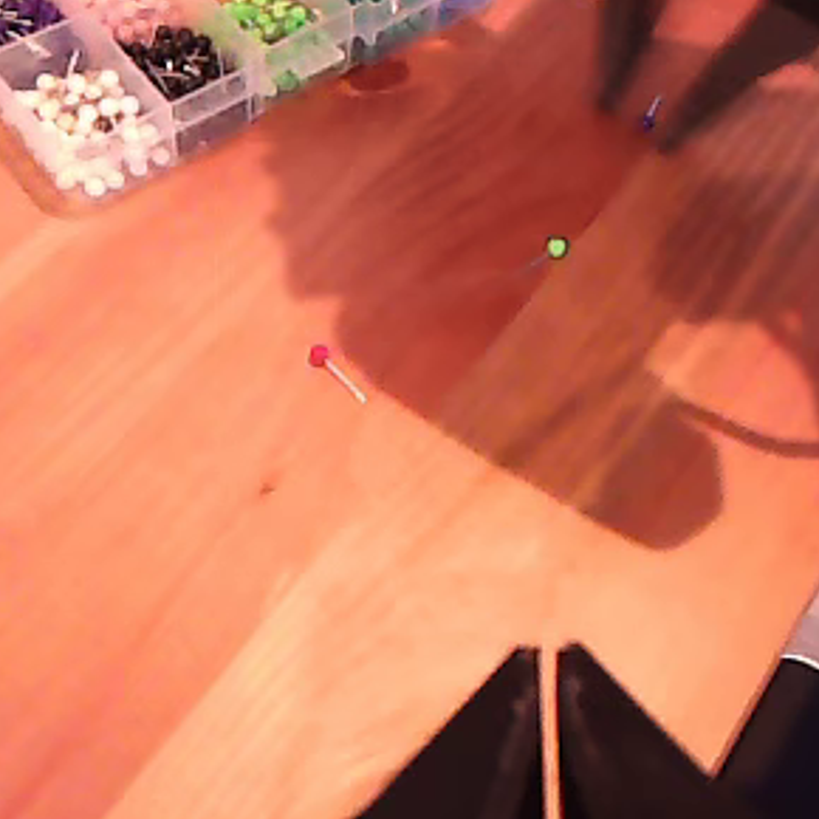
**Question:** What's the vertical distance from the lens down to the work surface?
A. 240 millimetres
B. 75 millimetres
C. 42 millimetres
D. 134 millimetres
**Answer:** A.

